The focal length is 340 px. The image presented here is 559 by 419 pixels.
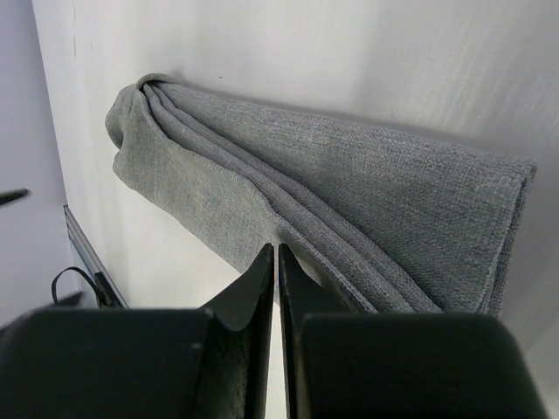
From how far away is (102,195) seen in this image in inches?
17.76

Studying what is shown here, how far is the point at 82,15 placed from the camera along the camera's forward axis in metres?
0.347

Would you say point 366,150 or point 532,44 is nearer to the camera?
point 532,44

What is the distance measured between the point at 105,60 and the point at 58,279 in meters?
0.617

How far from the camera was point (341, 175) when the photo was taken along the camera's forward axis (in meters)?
0.131

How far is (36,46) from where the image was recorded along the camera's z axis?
54.4 centimetres

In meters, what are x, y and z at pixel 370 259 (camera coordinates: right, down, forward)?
(0.031, 0.018, 0.119)

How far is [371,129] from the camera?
0.400 feet

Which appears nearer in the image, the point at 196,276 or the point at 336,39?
the point at 336,39

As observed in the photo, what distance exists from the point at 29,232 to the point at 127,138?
0.609 meters

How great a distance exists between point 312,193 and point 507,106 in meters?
0.072

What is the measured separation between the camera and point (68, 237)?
0.731m

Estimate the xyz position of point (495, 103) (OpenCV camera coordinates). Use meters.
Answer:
(0.062, -0.031, 0.098)

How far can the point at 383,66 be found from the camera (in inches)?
4.76

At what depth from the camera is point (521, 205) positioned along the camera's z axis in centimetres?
9.2

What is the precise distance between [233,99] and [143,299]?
1.086 ft

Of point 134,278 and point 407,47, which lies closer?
point 407,47

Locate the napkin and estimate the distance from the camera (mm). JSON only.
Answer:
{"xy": [349, 192], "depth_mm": 129}
